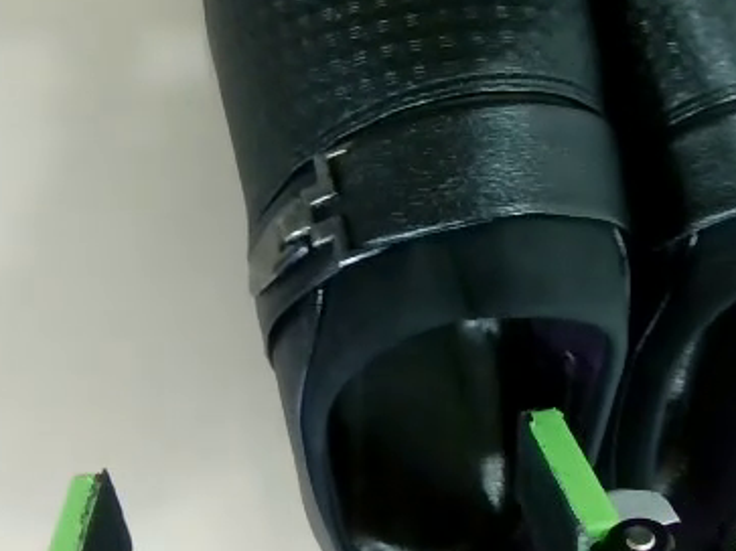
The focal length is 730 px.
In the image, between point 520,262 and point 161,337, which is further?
point 161,337

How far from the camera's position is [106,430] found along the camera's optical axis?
0.23 meters

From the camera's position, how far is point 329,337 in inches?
5.47

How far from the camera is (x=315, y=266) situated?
14.0 centimetres

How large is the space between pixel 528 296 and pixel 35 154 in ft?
0.47

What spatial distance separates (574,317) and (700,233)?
0.04m

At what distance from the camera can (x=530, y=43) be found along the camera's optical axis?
13.6cm

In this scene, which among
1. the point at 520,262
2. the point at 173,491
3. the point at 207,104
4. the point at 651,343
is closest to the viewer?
the point at 520,262

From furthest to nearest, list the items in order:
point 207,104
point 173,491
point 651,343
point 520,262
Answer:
point 173,491, point 207,104, point 651,343, point 520,262

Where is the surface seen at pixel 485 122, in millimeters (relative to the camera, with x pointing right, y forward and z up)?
(22, 131, 28)

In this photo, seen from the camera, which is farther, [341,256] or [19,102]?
[19,102]

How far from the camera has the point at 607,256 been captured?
13.2cm

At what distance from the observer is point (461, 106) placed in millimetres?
133

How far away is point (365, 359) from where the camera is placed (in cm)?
13.4

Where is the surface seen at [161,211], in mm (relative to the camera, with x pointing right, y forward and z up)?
(-60, 205, 18)

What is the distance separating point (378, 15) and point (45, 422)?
17.1cm

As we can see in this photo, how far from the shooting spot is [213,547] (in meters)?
0.26

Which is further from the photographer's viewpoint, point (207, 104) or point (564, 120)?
point (207, 104)

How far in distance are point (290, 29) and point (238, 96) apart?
0.03 meters

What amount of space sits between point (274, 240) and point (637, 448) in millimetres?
99

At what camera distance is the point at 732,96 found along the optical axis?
149mm

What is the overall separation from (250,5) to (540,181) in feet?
0.25

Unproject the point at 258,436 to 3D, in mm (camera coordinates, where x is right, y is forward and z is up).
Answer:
(-36, 241, -55)
